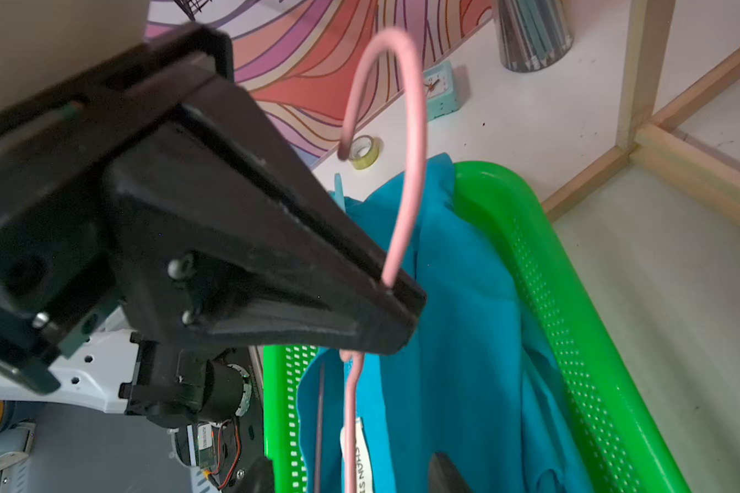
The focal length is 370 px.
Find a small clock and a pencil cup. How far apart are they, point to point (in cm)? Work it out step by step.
Small clock: pixel (442, 95), depth ~ 47.9 cm
Pencil cup: pixel (530, 7), depth ~ 40.3 cm
Gap in the image plane ~ 9.6 cm
Depth gap = 47.9 - 40.3 = 7.6 cm
Straight-line distance = sqrt(gap in the image plane**2 + depth gap**2) = sqrt(9.6**2 + 7.6**2) = 12.2 cm
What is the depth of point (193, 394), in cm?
36.5
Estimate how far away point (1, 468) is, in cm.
61.4
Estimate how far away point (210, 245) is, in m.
0.086
